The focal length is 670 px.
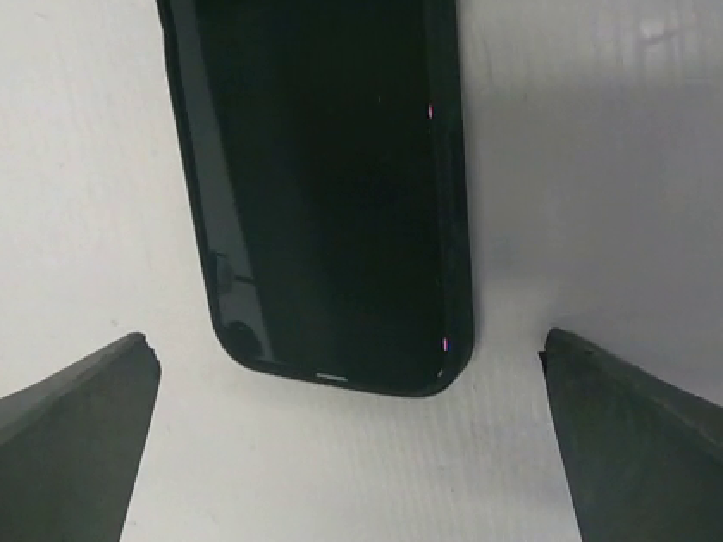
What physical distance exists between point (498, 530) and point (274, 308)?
0.276ft

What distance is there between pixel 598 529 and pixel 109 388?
3.56 inches

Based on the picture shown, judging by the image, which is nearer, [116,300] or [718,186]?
[718,186]

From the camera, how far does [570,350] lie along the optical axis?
0.440ft

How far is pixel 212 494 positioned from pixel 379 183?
0.137m

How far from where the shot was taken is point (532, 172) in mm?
146

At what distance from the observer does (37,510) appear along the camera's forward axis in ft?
0.308

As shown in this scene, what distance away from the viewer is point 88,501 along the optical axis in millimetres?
111

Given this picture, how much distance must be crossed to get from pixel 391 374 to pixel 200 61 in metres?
0.093

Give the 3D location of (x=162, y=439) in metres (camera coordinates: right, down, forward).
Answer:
(-0.070, 0.059, 0.236)

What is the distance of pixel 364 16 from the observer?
0.144m

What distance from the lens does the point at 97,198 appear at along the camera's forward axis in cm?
21.6

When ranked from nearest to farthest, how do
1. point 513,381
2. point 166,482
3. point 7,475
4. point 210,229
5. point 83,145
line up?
point 7,475 < point 513,381 < point 210,229 < point 83,145 < point 166,482

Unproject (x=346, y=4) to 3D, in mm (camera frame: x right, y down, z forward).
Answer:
(-3, -58, 145)

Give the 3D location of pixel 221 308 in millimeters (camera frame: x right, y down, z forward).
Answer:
(-40, 11, 192)

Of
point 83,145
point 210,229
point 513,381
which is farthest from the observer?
point 83,145

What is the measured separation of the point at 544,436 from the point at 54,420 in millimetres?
113

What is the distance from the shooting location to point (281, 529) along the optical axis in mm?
220

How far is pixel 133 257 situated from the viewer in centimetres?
21.6

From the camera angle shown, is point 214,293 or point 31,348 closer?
point 214,293

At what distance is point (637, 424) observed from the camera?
0.102m

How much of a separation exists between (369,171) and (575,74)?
4.9 cm
